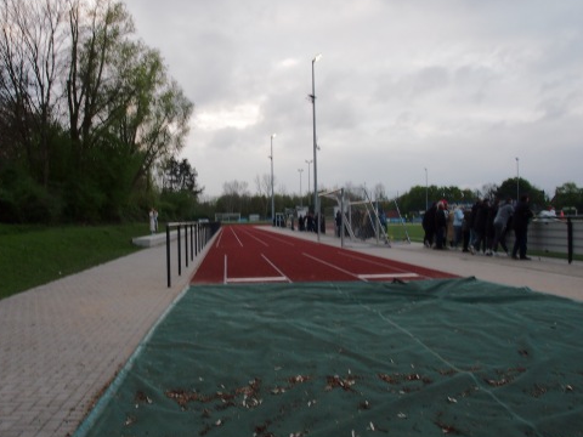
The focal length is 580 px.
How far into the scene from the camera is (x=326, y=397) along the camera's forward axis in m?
4.51

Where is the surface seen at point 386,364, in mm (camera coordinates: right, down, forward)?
(882, 1353, 5406)

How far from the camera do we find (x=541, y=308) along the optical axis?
26.8ft

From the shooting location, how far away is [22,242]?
18.4 meters

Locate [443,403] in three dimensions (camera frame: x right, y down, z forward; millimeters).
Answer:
(1123, 1365, 4309)

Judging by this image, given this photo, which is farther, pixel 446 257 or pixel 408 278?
pixel 446 257

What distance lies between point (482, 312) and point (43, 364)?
5.50 m

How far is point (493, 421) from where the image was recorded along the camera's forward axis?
154 inches

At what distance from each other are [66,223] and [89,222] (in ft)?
10.5

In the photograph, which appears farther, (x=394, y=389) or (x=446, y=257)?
(x=446, y=257)

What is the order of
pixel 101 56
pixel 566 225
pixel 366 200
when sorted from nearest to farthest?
1. pixel 566 225
2. pixel 366 200
3. pixel 101 56

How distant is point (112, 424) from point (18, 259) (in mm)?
13040

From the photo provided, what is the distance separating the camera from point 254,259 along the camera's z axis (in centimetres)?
1965

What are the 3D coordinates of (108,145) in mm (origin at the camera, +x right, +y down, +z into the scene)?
(-12109, -4865, 38670)

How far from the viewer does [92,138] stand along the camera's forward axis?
3760cm

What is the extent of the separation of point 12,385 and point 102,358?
104 cm

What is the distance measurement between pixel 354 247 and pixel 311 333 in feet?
62.4

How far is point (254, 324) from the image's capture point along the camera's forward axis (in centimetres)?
739

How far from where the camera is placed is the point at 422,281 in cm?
1120

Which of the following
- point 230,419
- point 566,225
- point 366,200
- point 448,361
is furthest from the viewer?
point 366,200

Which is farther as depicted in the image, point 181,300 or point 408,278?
point 408,278

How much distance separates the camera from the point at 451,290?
9.96 meters

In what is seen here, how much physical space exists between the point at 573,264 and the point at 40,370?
13498 millimetres
